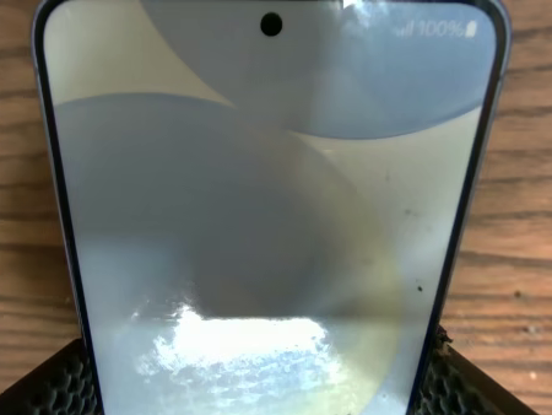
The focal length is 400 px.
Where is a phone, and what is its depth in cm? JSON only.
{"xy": [268, 127], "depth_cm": 7.1}
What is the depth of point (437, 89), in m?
0.069
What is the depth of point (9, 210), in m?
0.085
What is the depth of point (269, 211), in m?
0.077
